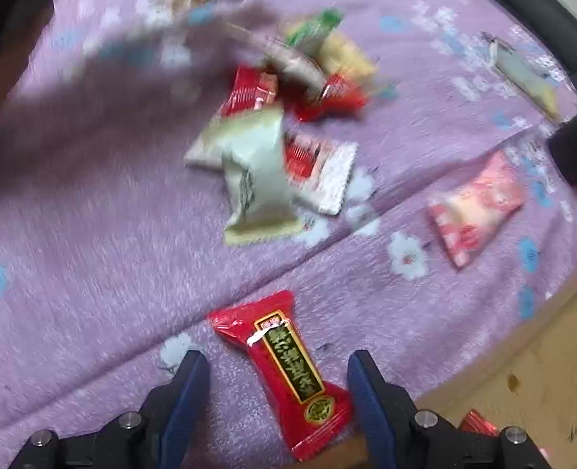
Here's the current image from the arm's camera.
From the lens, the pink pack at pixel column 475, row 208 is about 15.4 cm away.
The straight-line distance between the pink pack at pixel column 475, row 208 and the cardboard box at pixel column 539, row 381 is 11.7 cm.
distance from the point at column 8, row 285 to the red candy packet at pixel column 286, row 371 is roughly 14.1 cm
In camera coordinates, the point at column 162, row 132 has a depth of 15.6 cm.
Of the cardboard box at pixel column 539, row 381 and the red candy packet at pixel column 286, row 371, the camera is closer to the red candy packet.
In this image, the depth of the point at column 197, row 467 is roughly 10.1 cm.
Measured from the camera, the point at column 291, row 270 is 14.0 cm away.
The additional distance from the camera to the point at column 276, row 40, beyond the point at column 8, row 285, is 9.2 cm.
